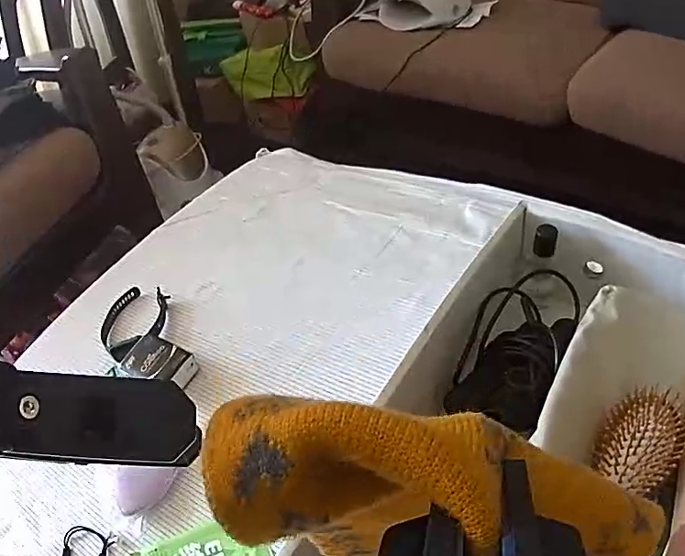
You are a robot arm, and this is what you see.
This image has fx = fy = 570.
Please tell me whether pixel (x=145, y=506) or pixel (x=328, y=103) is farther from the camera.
Pixel (x=328, y=103).
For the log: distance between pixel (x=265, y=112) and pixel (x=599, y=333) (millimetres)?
Approximately 1446 millimetres.
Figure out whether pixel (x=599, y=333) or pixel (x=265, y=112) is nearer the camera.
Pixel (x=599, y=333).
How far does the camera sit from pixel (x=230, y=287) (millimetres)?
Approximately 654 millimetres.
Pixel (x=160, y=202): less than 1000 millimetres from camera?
No.
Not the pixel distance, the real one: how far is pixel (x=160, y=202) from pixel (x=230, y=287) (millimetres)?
Approximately 900 millimetres.
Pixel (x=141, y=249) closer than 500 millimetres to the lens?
No.
